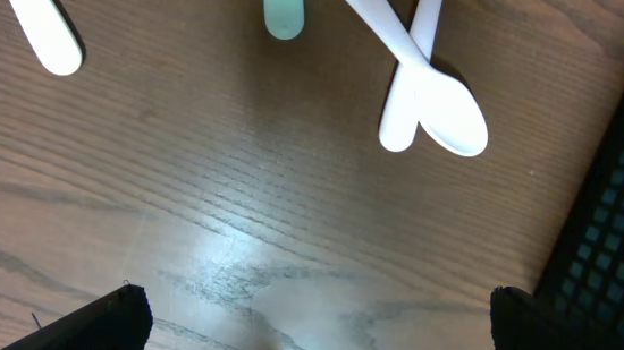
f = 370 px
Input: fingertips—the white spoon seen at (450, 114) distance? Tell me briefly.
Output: 161 mm in a straight line.
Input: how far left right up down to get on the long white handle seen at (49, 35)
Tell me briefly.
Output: 146 mm left and 54 mm up should do it.
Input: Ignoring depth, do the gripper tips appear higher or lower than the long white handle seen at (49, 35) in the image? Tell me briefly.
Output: In the image, the gripper tips appear lower than the long white handle seen at (49, 35).
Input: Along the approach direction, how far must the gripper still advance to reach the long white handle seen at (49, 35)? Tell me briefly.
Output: Estimated 144 mm.
